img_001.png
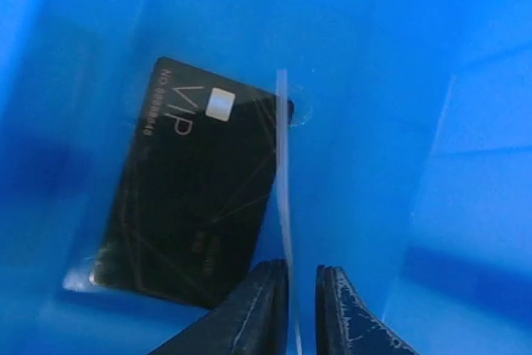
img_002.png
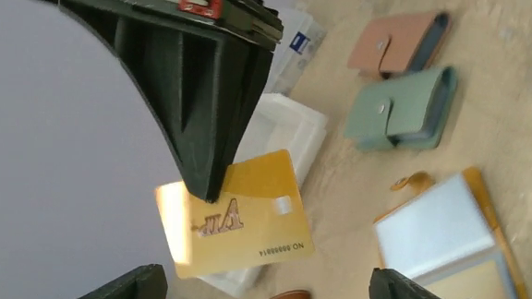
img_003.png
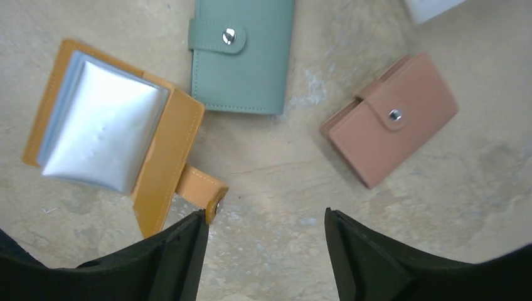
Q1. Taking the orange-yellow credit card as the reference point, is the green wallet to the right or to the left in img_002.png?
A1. Right.

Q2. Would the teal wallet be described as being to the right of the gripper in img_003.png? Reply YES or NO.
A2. NO.

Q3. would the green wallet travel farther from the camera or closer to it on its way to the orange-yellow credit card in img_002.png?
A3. Closer.

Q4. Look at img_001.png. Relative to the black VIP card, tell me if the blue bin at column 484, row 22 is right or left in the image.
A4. Right.

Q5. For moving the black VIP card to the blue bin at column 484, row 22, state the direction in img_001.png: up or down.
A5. Up.

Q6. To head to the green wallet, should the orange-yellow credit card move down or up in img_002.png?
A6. Up.

